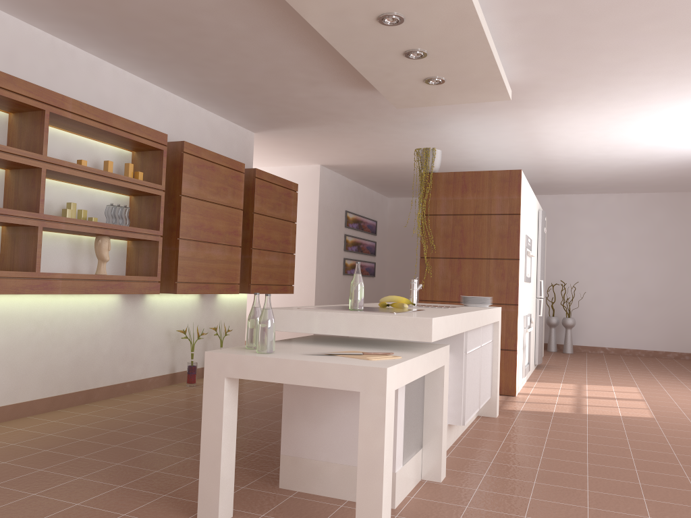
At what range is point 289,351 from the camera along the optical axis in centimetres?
243

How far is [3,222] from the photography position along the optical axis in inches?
128

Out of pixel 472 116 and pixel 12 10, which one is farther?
pixel 472 116

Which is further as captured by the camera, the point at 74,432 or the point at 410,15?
the point at 74,432

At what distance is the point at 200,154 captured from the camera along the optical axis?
488 centimetres

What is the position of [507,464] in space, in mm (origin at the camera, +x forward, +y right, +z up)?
(3181, 859, -1092)

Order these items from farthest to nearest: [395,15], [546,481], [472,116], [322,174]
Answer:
[322,174]
[472,116]
[395,15]
[546,481]

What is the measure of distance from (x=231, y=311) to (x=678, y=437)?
3991 mm

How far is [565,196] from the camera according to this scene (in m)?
9.61

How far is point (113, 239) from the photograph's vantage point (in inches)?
174

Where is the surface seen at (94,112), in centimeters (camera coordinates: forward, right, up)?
(383, -161, 93)

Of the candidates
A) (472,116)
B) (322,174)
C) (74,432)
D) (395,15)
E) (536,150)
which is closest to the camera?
(395,15)

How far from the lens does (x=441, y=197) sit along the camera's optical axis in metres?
5.56

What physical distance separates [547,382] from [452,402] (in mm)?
3122

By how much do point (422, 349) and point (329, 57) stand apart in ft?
7.79

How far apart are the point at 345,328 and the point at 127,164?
246 centimetres

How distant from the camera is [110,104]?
4.45 meters

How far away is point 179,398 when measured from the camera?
4.58 meters

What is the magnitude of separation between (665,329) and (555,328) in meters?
1.56

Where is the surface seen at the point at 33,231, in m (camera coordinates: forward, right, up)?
(3.47, -1.81, 0.16)

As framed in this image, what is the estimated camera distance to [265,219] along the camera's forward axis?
19.3ft

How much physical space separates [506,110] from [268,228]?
98.1 inches

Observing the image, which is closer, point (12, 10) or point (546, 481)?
point (546, 481)
